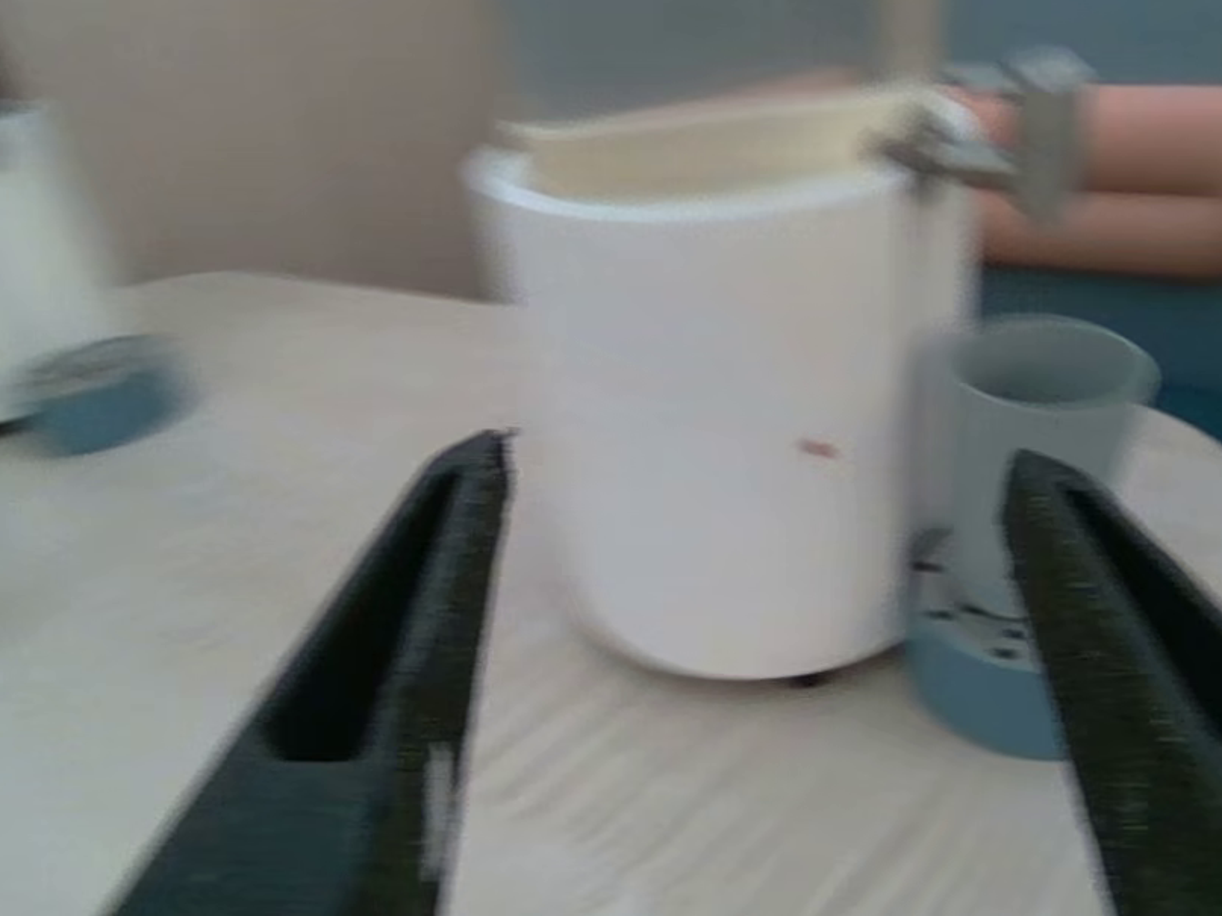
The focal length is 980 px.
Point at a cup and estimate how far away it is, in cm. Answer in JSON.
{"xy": [1057, 376], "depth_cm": 43.4}
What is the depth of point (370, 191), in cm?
136.9
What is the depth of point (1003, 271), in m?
1.345
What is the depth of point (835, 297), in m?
0.380
